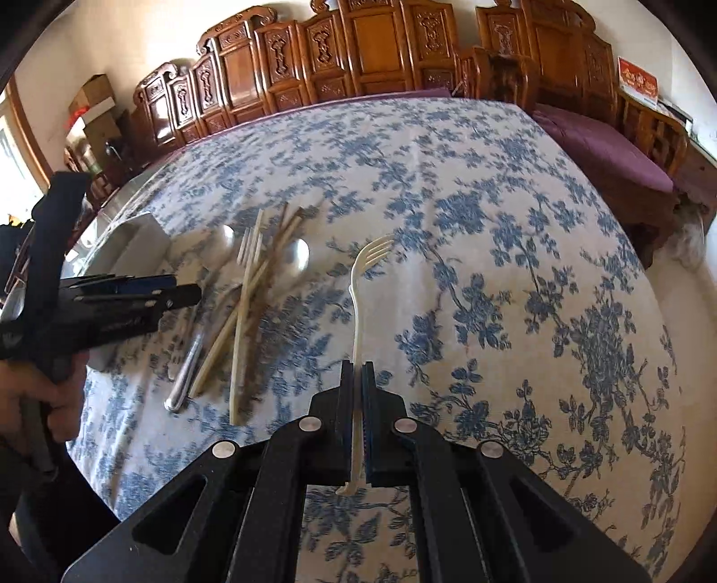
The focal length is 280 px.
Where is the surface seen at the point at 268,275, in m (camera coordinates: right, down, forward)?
(-0.076, -0.023, 0.228)

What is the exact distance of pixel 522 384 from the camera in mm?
138

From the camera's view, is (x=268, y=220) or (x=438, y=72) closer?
(x=268, y=220)

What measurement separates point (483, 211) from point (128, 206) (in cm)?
79.3

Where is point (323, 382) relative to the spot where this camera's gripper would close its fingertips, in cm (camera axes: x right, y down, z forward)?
(-2.2, 1.2, 3.5)

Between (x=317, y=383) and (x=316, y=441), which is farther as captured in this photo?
(x=317, y=383)

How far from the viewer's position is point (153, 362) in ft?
0.649

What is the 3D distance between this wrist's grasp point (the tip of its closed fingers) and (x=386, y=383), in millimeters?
34

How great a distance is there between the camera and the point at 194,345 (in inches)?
7.75

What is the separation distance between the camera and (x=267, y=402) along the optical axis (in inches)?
6.40

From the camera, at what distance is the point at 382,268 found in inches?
8.20

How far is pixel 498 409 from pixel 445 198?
198 millimetres

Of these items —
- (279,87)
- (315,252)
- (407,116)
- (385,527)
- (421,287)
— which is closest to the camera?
(385,527)

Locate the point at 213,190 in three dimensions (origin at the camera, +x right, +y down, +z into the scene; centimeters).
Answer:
(-22.8, -17.9, 37.3)

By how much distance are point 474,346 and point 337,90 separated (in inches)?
50.95

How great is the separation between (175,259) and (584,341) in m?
0.410

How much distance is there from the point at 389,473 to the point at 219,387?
15.3cm

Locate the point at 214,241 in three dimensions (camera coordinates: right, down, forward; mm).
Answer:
(-162, -70, 280)

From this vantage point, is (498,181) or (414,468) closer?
(414,468)

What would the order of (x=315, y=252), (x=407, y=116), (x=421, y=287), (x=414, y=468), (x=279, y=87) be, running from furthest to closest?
1. (x=279, y=87)
2. (x=407, y=116)
3. (x=315, y=252)
4. (x=421, y=287)
5. (x=414, y=468)

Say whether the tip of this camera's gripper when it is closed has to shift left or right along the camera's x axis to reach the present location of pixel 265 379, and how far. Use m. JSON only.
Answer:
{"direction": "left", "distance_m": 0.061}

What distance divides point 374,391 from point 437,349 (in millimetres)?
77

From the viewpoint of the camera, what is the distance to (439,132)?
0.351 m

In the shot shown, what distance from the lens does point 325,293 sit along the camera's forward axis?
20.5 cm

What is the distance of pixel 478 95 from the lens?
1.646 feet

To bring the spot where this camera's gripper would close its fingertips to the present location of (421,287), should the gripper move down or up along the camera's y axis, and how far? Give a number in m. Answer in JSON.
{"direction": "up", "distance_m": 0.047}

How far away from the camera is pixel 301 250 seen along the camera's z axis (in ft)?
0.780
